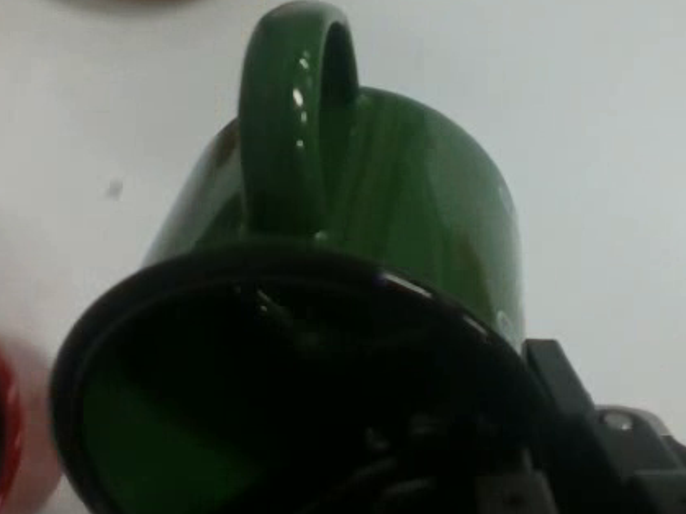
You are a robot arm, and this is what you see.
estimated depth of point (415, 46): 46 centimeters
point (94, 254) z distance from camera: 45 centimeters
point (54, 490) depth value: 43 centimeters
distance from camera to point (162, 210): 45 centimeters
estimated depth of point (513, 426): 14 centimeters
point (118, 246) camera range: 45 centimeters
